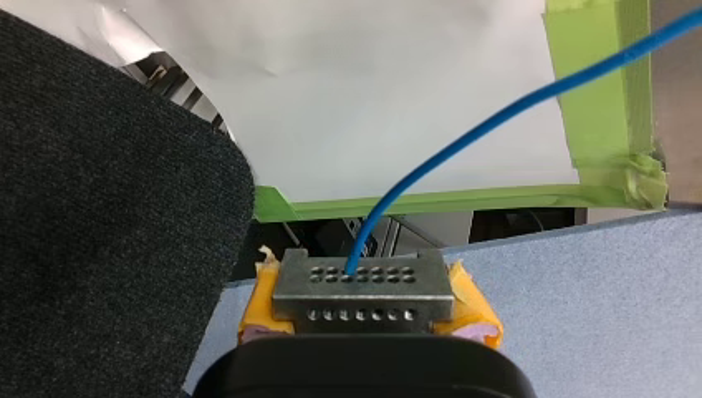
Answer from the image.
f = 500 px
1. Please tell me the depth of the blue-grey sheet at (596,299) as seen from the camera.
36.8 cm
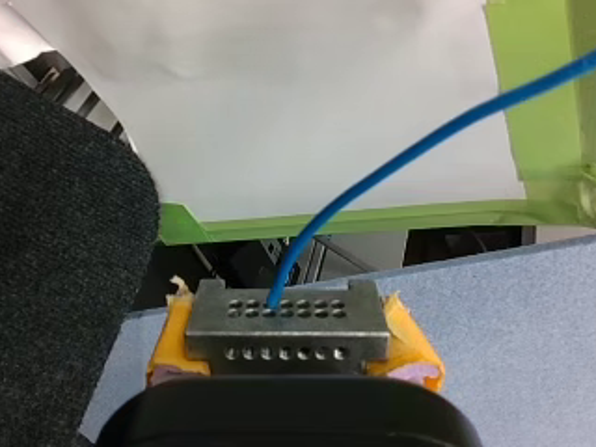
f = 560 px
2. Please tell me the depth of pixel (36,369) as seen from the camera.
33.7 cm
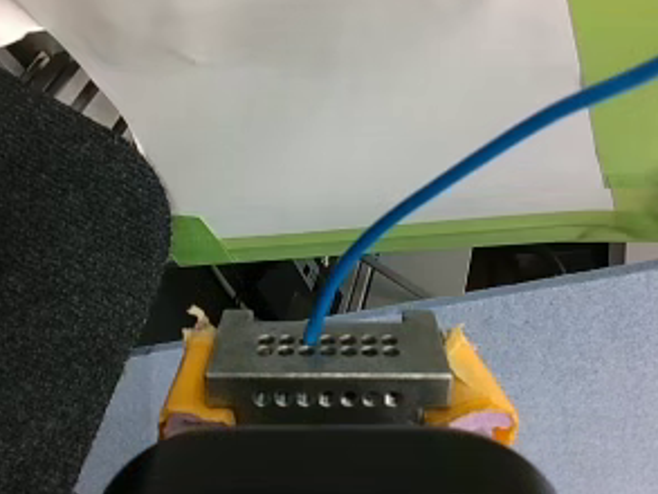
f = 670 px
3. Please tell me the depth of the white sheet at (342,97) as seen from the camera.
31.3 cm
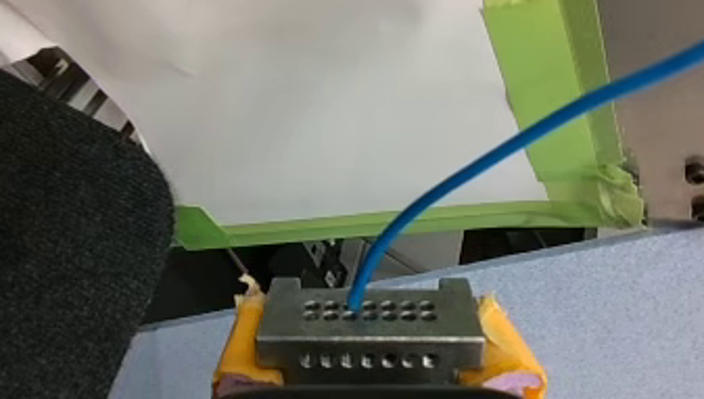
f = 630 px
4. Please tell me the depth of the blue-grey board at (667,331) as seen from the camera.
37.9 cm
